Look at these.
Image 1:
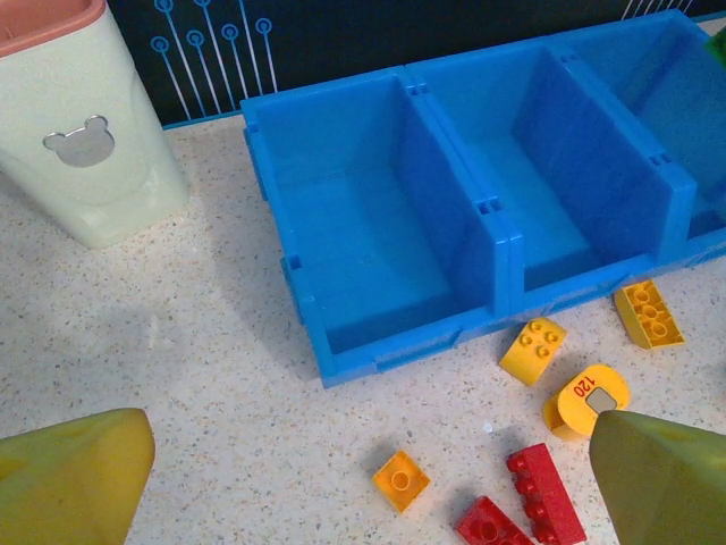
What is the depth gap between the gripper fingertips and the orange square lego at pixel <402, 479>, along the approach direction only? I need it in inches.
Approx. 5.9 inches
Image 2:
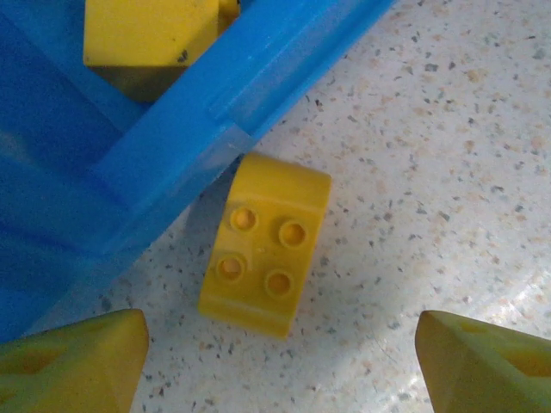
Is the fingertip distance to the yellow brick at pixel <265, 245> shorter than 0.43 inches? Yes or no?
No
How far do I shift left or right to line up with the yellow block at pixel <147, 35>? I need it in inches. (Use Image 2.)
Left by 1.5 inches
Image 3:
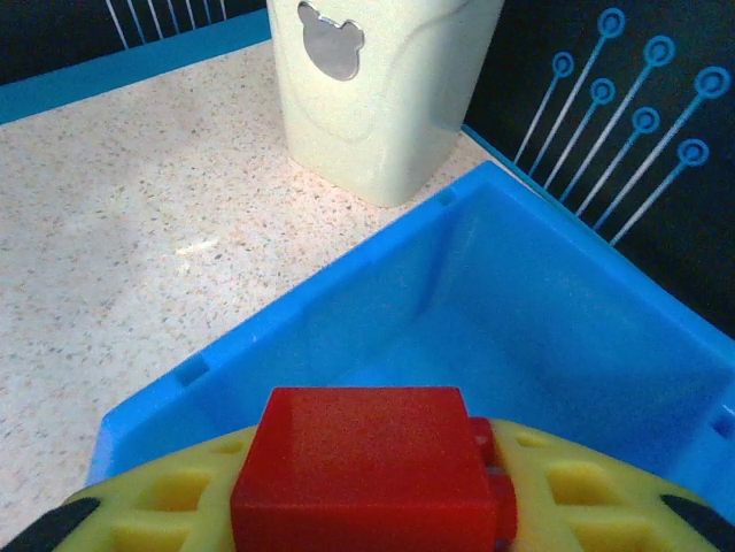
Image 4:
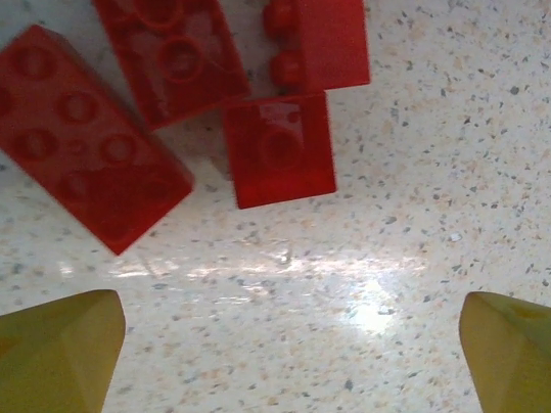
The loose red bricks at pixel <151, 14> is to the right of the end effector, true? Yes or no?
No
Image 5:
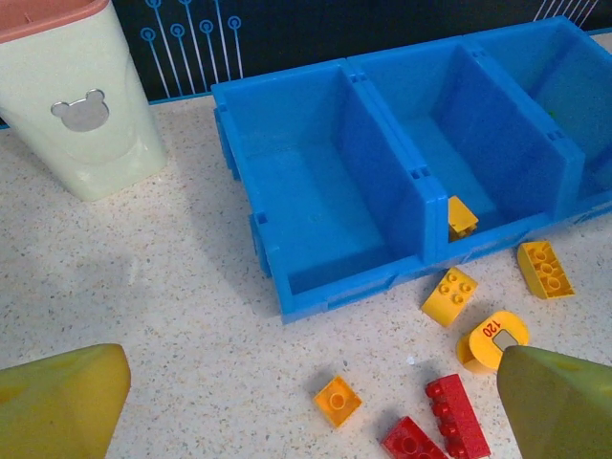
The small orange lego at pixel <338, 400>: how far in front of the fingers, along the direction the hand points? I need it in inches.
Approx. 6.1 inches
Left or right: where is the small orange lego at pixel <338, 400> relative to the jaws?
Right
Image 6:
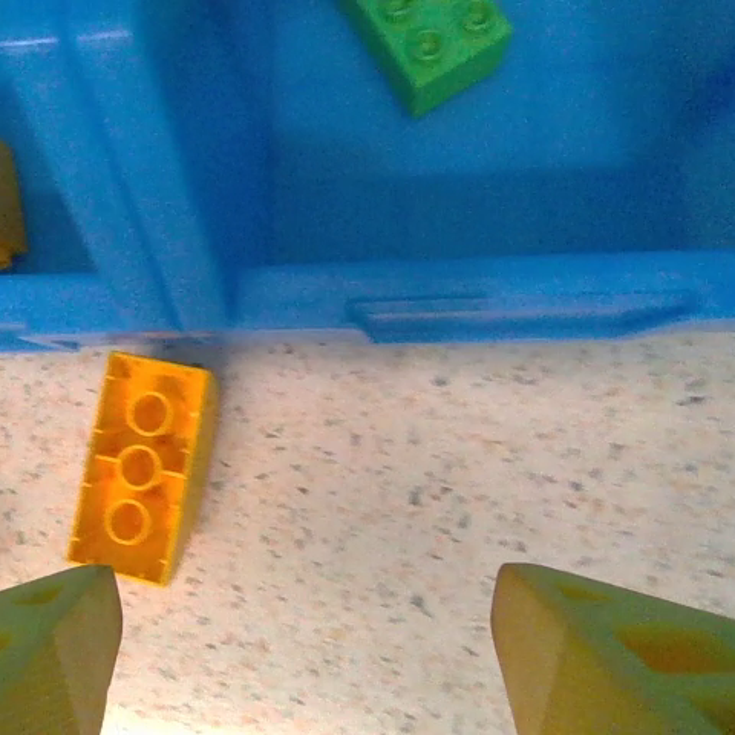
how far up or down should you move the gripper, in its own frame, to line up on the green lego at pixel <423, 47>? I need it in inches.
Up by 3.2 inches
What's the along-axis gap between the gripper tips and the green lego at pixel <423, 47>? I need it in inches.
Approx. 5.0 inches
